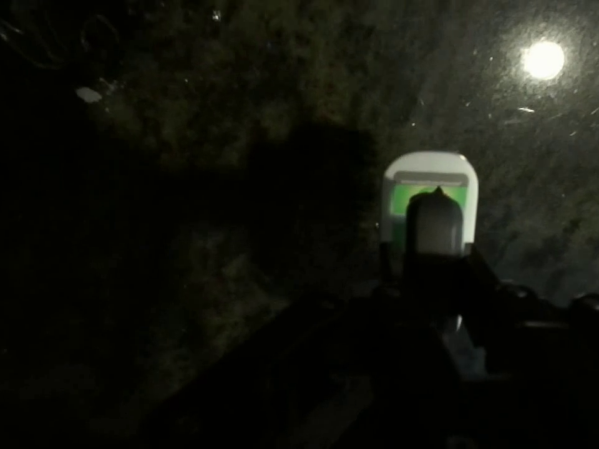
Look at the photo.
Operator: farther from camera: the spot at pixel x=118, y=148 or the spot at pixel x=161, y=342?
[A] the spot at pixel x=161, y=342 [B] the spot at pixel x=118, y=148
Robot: A
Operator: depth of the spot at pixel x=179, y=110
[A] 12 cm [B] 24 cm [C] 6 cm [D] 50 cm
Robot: B
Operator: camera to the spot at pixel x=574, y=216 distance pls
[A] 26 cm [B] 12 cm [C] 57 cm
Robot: A
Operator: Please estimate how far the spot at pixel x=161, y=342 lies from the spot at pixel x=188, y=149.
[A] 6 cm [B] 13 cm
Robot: B
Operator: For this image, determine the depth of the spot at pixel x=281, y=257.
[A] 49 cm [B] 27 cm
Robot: B
